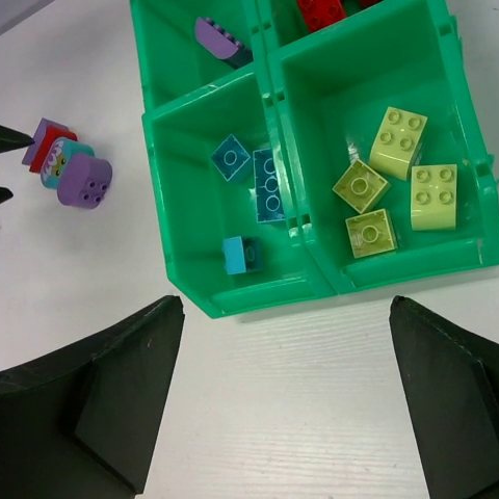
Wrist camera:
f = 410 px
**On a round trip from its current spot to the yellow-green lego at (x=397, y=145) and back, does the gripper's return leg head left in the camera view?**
Yes

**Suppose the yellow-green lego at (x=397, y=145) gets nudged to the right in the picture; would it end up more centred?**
No

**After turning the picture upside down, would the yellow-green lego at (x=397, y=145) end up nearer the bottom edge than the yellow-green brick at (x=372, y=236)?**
Yes

